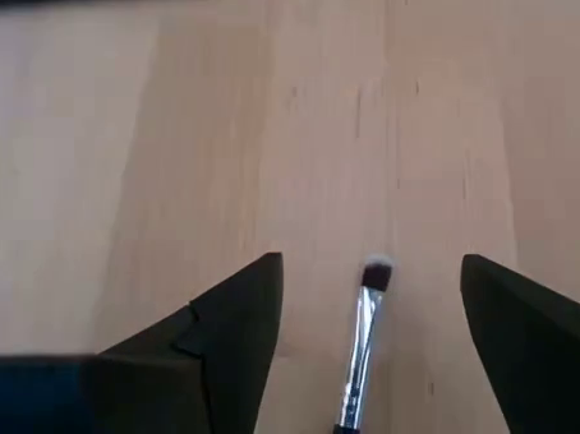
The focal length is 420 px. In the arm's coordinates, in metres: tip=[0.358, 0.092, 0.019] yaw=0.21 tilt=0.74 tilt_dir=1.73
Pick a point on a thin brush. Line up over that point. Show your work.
Thin brush: at (366, 327)
Going straight down, the gripper lands at: (364, 291)
Offset right in the picture ~ 0.001 m
Offset up in the picture ~ -0.011 m
Picture right, in the arm's axes = (cos(yaw), sin(yaw)) = (cos(0.21), sin(0.21)) = (0.978, 0.208)
Picture up, in the arm's axes = (-sin(yaw), cos(yaw)) = (-0.208, 0.978)
Move = offset right * picture right + offset up * picture up = 0.001 * (0.978, 0.208) + (-0.011) * (-0.208, 0.978) = (0.003, -0.011) m
Target = tip + move = (0.358, 0.092) + (0.003, -0.011) = (0.361, 0.081) m
Distance to move = sqrt(0.003**2 + (-0.011)**2) = 0.011 m
Already lined up (within 0.02 m)? 0.011 < 0.02, so yes
